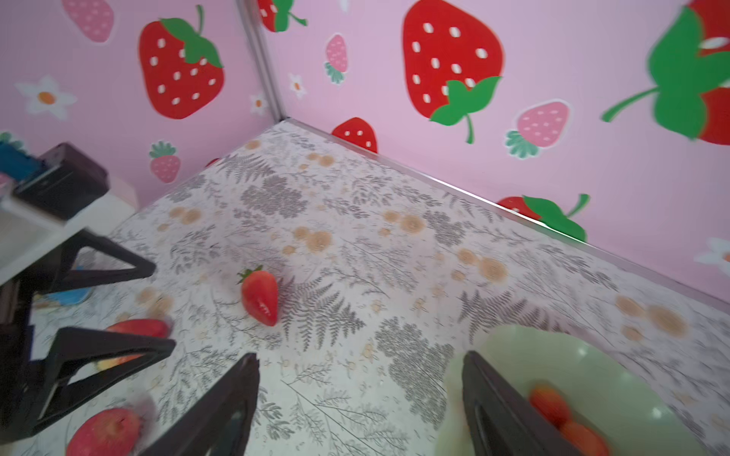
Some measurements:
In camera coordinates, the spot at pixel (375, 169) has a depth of 57.8 centimetres.
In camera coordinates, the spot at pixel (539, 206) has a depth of 45.8 centimetres.
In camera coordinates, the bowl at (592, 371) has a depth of 26.7 centimetres.
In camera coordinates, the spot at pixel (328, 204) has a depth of 52.0 centimetres.
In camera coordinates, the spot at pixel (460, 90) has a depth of 43.2 centimetres.
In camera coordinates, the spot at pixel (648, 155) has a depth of 33.0 centimetres.
